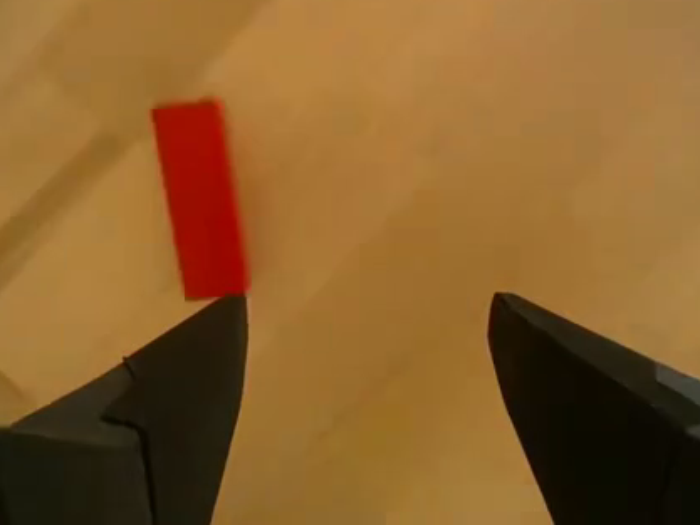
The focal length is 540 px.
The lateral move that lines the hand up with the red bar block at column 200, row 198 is 5 cm to the left.
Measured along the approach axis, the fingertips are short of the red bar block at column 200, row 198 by 11 cm.
